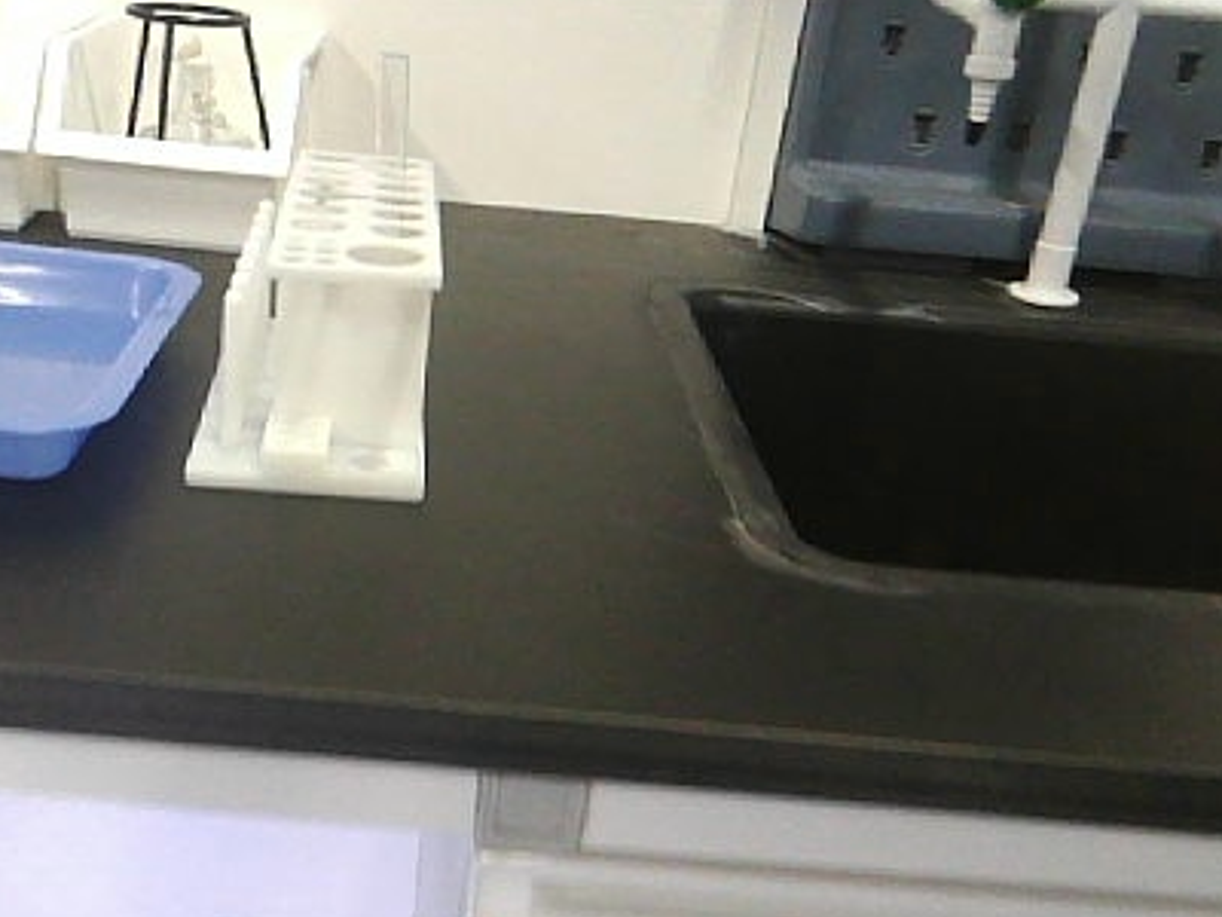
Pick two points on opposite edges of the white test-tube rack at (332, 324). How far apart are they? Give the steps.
Actual size ≈ 8.5 cm
Edges: (224, 315), (428, 333)
Apparent size = sqrt((428 - 224)^2 + (333 - 315)^2) = 205 px
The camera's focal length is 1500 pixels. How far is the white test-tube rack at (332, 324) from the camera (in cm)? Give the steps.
Distance = focal length * actual size / apparent size = 1500 * 8.5 / 205 = 62.2 cm
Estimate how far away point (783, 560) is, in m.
0.609
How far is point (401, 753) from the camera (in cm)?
49.7
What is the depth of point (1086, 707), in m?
0.522
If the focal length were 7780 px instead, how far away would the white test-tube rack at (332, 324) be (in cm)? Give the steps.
Distance = focal length * actual size / apparent size = 7780 * 8.5 / 205 = 322.6 cm
